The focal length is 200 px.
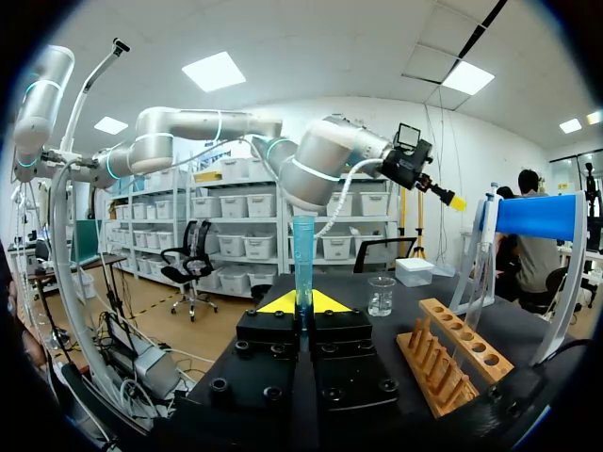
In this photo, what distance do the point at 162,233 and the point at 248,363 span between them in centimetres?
278.1

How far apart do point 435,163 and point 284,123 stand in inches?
84.89

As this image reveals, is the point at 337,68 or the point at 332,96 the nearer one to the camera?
the point at 337,68

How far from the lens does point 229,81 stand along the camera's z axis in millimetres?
1849

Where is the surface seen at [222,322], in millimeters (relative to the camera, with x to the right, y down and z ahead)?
(-766, 952, 1564)

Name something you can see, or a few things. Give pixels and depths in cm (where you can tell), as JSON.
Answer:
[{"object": "tube", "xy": [303, 249], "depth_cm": 9.2}, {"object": "beaker", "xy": [382, 294]}]

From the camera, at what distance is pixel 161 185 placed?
2.14m

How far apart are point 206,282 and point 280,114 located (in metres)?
2.38

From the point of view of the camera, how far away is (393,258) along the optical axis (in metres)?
1.16

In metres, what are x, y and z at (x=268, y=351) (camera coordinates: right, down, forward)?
(-0.016, 0.057, 0.071)

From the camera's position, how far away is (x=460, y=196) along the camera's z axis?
2.20m

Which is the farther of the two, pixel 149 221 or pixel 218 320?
pixel 149 221

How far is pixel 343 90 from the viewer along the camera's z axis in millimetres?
2216

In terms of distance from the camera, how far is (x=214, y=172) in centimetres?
209.5

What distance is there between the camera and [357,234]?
72.82 inches

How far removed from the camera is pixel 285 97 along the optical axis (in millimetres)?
2402

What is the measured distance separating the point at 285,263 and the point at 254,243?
0.36 meters

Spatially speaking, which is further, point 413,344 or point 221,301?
point 221,301
